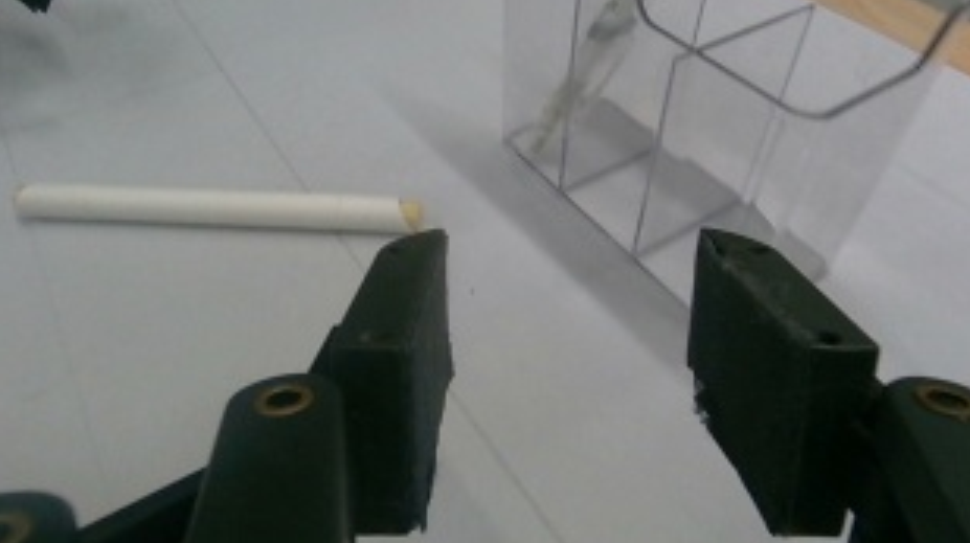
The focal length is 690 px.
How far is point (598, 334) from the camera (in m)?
0.22
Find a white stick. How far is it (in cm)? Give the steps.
Pixel: (215, 208)
Edges: (13, 200), (424, 216)
Size in the image = √((424 − 13)² + (216 − 200)²) = 411 px
Real size ≈ 14.7 cm
Depth = focal length × real size ÷ size in the image = 690 × 14.7 ÷ 411 = 24.7 cm
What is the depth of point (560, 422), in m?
0.20
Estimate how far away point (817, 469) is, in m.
0.07
